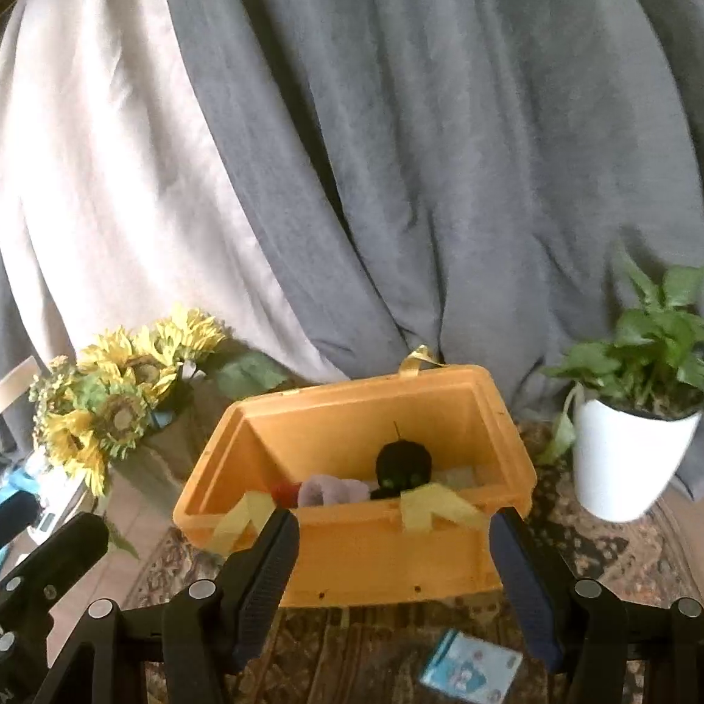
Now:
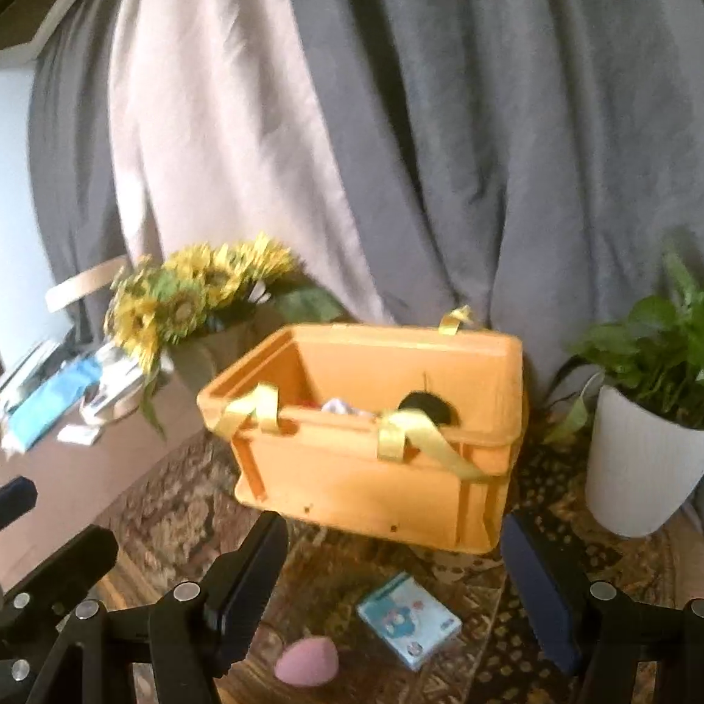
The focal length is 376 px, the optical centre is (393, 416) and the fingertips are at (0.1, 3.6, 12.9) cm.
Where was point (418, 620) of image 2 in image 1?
[484, 669]
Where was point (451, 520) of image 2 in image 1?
[472, 565]
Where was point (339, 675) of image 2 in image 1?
out of view
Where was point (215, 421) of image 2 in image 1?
[204, 542]
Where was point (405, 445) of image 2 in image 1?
[434, 523]
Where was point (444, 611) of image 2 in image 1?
[504, 651]
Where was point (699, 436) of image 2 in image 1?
[679, 423]
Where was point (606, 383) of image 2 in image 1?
[587, 396]
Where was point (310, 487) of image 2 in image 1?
[323, 576]
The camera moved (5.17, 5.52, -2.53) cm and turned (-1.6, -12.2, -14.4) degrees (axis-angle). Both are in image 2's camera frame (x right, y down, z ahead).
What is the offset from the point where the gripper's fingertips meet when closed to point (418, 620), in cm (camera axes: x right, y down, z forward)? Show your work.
Match in image 1: (484, 669)
Lens distortion: significant, but it mostly cancels in the depth
Without the rotation = (484, 669) rotated by (1.6, 12.2, 14.4) degrees = (501, 693)
Shift in x = 501 - 418 = 83 px
Pixels from centre = 501 - 393 = 108 px
Depth = (focal length * move right - pixels from centre * move ahead) / shift = (376 * 5.17 - 108 * (-2.53)) / 83 = (1943.92 - (-273.24)) / 83 = 2217.16 / 83 = 26.7 cm
Right of the camera ~ 1.9 cm
Down from the camera ~ 16.3 cm
From the fingertips = (right, down, depth) - fingertips = (1.9, 16.3, 26.7) - (0.1, 3.6, 12.9) = (1.8, 12.7, 13.8) cm
Would closing now pinch that exact spot? no
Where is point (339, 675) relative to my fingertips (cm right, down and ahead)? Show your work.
Match in image 1: out of view, so can't triangulate
Depth by eye ~ 24.3 cm
Right of the camera ~ -4.3 cm
Down from the camera ~ 20.5 cm
From the fingertips = (right, down, depth) - fingertips = (-4.3, 20.5, 24.3) - (0.1, 3.6, 12.9) = (-4.4, 16.9, 11.4) cm
Would closing now pinch that exact spot? no
